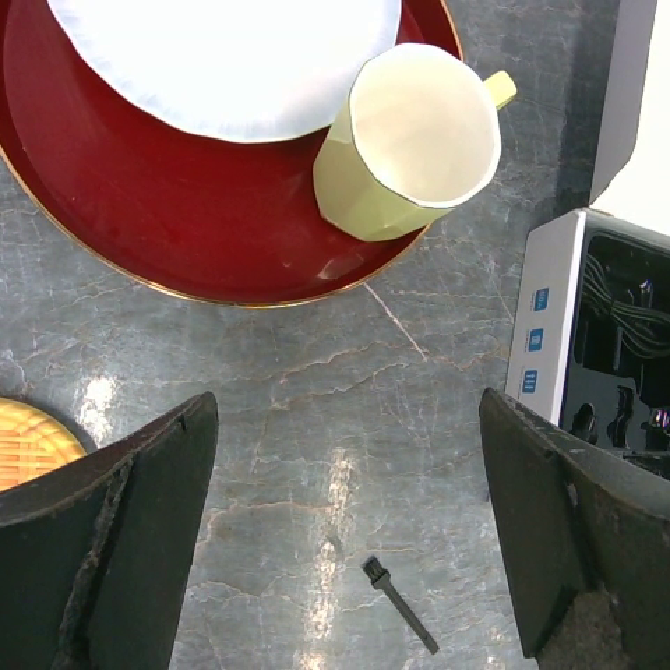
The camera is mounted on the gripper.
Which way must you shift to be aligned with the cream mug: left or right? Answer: Right.
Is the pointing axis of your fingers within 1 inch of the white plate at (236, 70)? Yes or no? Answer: No.
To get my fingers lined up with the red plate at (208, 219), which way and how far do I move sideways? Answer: Left by 3.5 inches.
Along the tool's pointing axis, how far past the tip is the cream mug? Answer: 8.2 inches.
